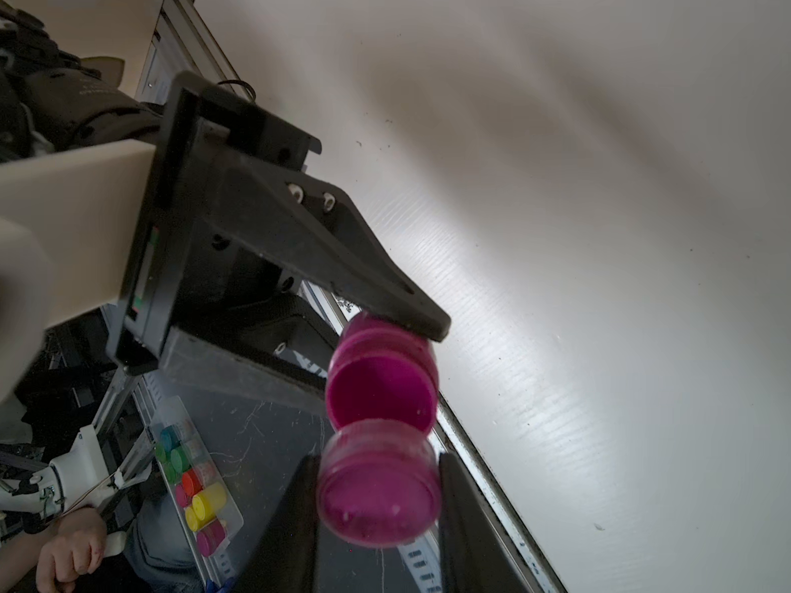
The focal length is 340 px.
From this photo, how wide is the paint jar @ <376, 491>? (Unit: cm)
3 centimeters wide.
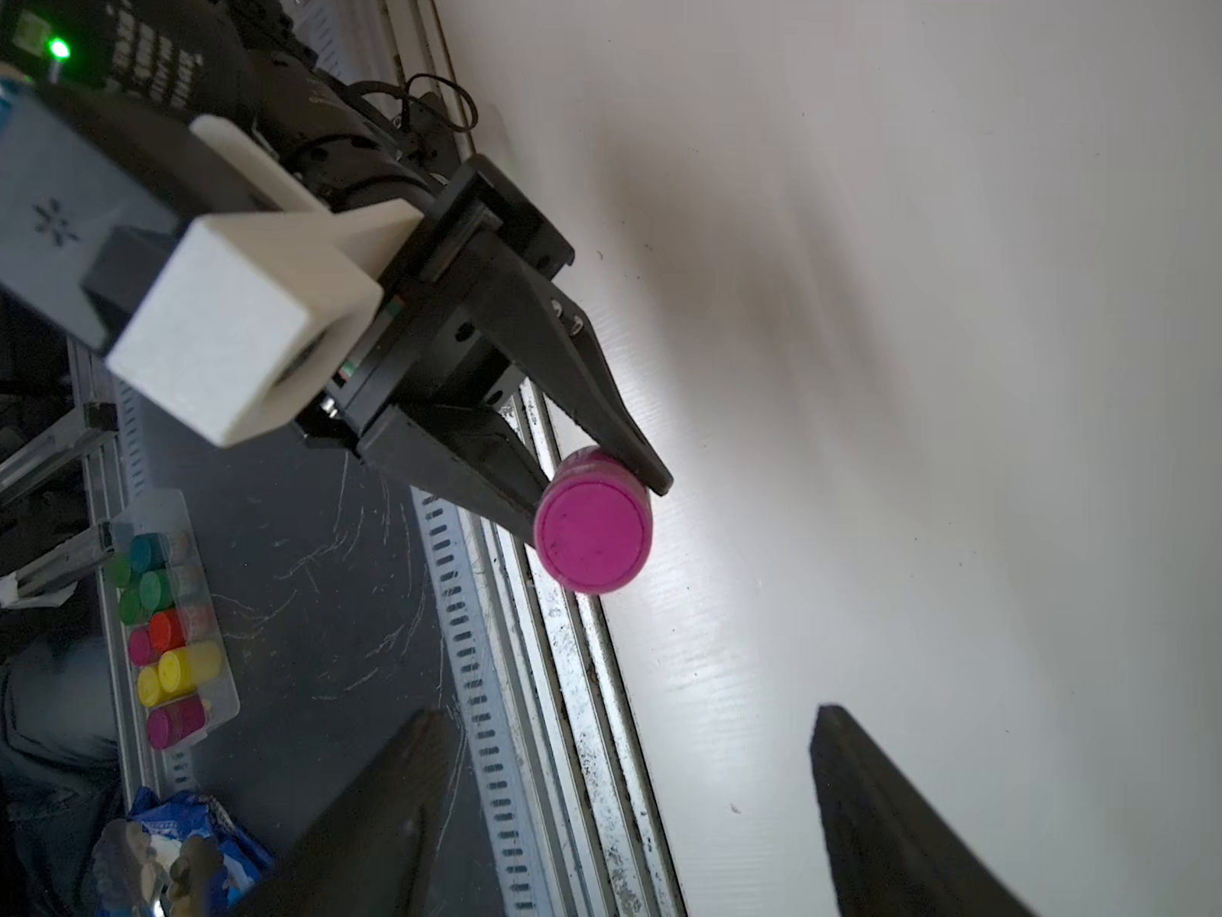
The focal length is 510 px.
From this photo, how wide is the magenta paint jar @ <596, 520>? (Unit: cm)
3 centimeters wide.
